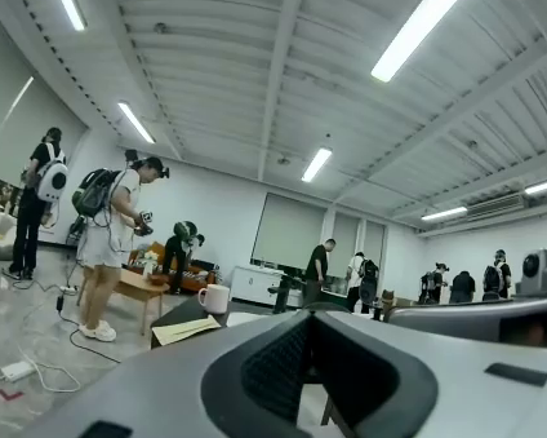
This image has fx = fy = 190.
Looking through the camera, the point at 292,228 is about 461.4 centimetres away.
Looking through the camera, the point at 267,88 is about 192.0 centimetres away.
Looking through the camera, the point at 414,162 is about 257.2 centimetres away.
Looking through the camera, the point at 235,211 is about 442.5 centimetres away.
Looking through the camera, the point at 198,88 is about 234.5 centimetres away.
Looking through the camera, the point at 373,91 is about 170.8 centimetres away.
